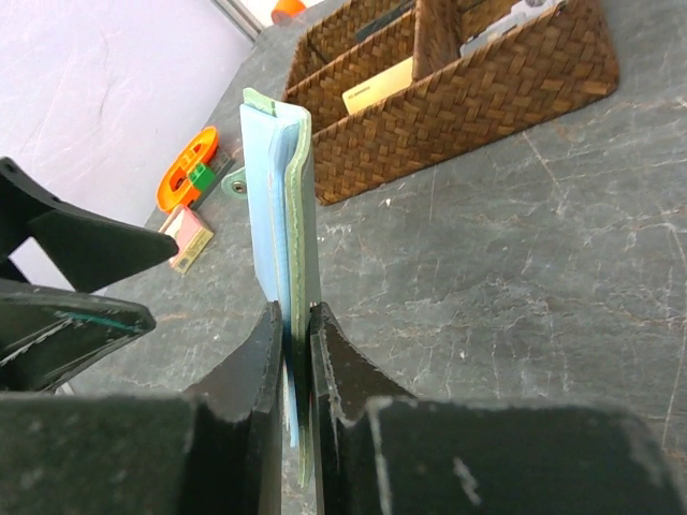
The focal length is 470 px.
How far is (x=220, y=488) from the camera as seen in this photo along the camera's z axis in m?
0.04

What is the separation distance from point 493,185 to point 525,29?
102 millimetres

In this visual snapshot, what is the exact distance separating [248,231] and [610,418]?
51.3cm

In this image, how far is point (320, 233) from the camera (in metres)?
0.44

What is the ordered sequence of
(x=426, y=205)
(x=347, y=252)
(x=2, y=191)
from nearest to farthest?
(x=2, y=191) → (x=426, y=205) → (x=347, y=252)

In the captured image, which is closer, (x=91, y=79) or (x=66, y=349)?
(x=66, y=349)

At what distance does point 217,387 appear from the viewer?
7.9cm

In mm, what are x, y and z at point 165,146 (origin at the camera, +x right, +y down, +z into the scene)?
(-330, -207, 836)

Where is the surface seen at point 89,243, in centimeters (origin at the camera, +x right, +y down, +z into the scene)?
(-16.3, -0.9, 28.5)

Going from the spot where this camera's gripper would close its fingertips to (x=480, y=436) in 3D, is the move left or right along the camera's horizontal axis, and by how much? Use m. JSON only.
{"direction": "right", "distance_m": 0.024}

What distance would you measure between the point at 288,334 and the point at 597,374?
0.632 feet

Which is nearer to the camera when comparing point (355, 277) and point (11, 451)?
point (11, 451)

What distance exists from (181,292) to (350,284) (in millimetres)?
273

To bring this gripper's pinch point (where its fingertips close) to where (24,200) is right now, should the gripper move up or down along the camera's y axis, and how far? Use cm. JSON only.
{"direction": "up", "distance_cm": 5.3}

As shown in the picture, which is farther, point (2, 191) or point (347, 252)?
point (347, 252)

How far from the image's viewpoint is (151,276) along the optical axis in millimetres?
641

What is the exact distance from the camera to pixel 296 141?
12.0cm

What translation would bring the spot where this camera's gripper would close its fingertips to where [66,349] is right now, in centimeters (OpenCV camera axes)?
(-11.6, 2.6, 5.8)

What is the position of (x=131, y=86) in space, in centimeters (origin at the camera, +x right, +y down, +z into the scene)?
(-37.2, -30.1, 78.2)

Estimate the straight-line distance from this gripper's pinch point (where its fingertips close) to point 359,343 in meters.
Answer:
0.21

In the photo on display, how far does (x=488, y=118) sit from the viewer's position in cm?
34.3

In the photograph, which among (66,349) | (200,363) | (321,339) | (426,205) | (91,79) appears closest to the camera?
(321,339)

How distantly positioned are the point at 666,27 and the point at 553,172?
0.12 m

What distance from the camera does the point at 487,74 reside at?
1.026ft

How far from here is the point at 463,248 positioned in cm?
33.2

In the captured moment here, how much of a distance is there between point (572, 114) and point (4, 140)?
2.480 feet

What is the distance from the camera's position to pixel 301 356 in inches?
3.84
